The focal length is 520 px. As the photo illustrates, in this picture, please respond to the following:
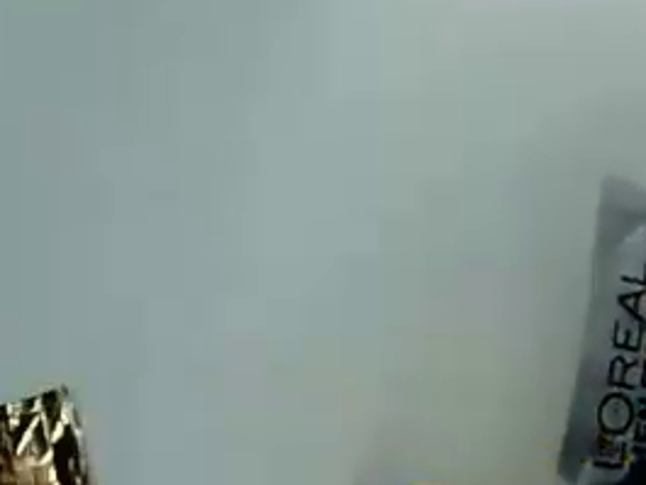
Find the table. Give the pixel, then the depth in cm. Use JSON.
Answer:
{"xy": [254, 37], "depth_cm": 19.3}

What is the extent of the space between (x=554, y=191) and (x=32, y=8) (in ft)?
0.899

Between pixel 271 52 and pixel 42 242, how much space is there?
11.3 cm

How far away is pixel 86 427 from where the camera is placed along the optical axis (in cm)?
14.8

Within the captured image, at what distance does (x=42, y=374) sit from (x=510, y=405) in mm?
152

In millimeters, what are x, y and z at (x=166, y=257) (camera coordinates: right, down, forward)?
(-51, 4, 164)

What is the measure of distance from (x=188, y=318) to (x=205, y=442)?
39 mm

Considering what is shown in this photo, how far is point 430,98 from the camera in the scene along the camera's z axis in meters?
0.171

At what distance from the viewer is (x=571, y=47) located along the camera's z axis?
17.2 cm

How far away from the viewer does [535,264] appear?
14.6cm

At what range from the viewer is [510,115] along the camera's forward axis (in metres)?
0.165

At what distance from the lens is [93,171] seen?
0.182 meters

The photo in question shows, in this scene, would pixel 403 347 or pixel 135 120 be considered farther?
pixel 135 120

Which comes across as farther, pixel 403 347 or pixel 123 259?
pixel 123 259

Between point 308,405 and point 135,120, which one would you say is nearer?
point 308,405

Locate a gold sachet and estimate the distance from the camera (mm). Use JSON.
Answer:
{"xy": [32, 481], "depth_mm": 143}

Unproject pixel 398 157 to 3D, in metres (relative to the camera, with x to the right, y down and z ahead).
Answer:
(0.024, -0.028, 0.165)

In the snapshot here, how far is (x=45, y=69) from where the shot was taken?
0.689 feet

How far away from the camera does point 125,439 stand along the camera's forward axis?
145 millimetres
